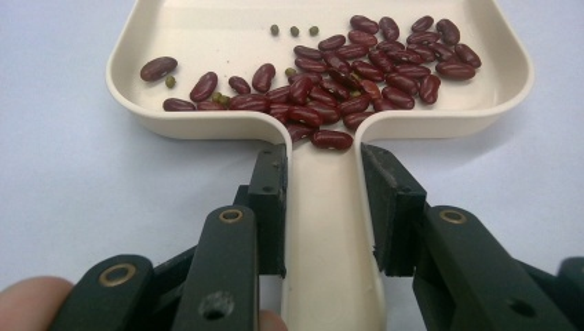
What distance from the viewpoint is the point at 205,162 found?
0.124 meters

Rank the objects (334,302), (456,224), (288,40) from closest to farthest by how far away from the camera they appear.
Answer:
(456,224) → (334,302) → (288,40)

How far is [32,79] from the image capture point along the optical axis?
0.150 meters

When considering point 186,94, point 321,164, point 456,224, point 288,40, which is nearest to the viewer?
point 456,224

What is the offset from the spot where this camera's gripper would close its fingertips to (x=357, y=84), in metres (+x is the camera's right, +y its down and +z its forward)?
(0.016, -0.034, 0.006)

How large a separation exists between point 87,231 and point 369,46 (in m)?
0.138

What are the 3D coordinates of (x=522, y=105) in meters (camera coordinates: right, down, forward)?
(0.105, -0.027, 0.135)

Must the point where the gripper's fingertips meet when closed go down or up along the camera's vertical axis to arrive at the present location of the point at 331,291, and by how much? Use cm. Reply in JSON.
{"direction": "down", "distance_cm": 3.5}

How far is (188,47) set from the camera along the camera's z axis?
5.89 inches

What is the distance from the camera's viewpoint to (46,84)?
14.7 centimetres

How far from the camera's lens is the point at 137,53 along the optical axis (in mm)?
132

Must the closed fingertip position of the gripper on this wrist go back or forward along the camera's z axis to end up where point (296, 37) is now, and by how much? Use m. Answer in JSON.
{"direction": "forward", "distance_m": 0.040}

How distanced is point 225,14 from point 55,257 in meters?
0.135

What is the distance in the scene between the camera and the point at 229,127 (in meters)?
0.104

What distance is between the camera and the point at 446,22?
13.9cm

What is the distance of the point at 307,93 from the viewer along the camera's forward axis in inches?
4.55

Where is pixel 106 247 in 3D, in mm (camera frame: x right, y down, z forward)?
(-67, 30, 108)

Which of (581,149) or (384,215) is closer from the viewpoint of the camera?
(384,215)

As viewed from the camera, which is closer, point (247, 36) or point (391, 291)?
point (391, 291)

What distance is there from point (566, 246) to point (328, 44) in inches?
4.69

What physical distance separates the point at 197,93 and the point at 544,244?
0.140 metres

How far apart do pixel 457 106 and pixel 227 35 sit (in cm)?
11.6

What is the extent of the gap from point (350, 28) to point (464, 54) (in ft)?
0.183

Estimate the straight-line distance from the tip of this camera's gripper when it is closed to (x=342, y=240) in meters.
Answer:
0.028

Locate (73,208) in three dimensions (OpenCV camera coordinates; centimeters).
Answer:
(-8.5, 1.7, 11.5)

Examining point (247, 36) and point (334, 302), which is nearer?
point (334, 302)

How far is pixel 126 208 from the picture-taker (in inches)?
4.52
